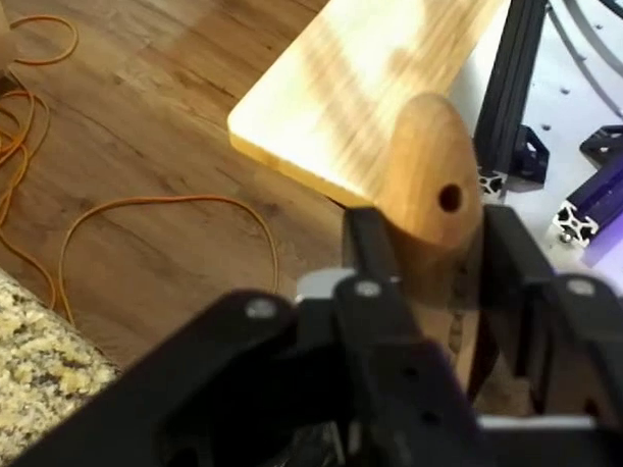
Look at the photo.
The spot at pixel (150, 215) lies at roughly 154cm from the camera.
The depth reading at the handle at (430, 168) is 16cm.
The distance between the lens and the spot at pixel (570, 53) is 55cm.
